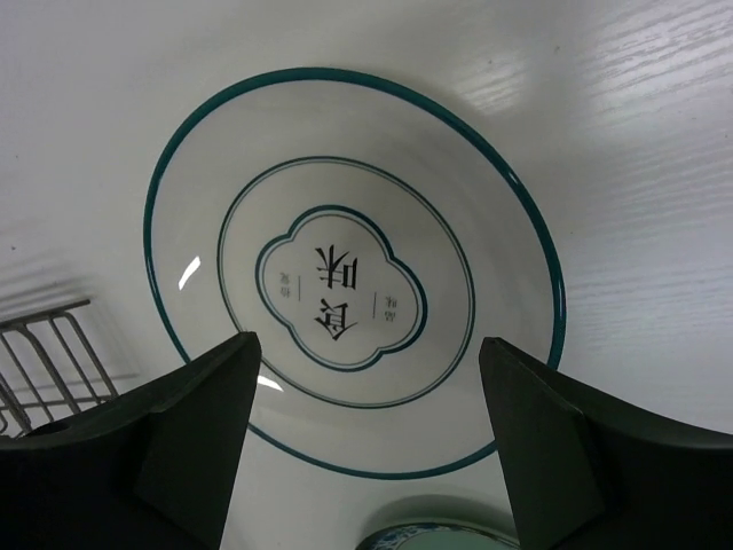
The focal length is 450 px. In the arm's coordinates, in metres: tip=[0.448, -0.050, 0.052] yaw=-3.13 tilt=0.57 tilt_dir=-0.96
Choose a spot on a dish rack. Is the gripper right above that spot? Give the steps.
Dish rack: at (41, 392)
Where the gripper would land: (415, 276)
Gap right in the image ~ -0.298 m
Gap up in the image ~ -0.138 m
Image right, in the arm's axes = (cos(yaw), sin(yaw)) = (cos(-3.13), sin(-3.13)) = (-1.000, -0.012)
Image up, in the arm's axes = (-sin(yaw), cos(yaw)) = (0.012, -1.000)
Move = gap right * image right + gap up * image up = -0.298 * (-1.000, -0.012) + (-0.138) * (0.012, -1.000) = (0.296, 0.142) m
Goal = tip + move = (0.448, -0.050) + (0.296, 0.142) = (0.744, 0.092) m
Length of the move = sqrt(0.296**2 + 0.142**2) = 0.328 m
Lined up (within 0.02 m)? 0.328 >= 0.02, so no
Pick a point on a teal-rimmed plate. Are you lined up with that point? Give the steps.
Teal-rimmed plate: at (332, 217)
Where the gripper would land: (415, 276)
Gap right in the image ~ -0.039 m
Gap up in the image ~ 0.024 m
Image right, in the arm's axes = (cos(yaw), sin(yaw)) = (cos(-3.13), sin(-3.13)) = (-1.000, -0.012)
Image up, in the arm's axes = (-sin(yaw), cos(yaw)) = (0.012, -1.000)
Move = gap right * image right + gap up * image up = -0.039 * (-1.000, -0.012) + 0.024 * (0.012, -1.000) = (0.039, -0.024) m
Goal = tip + move = (0.448, -0.050) + (0.039, -0.024) = (0.487, -0.074) m
Length of the move = sqrt(0.039**2 + (-0.024)**2) = 0.046 m
Lined up (within 0.02 m)? 0.046 >= 0.02, so no
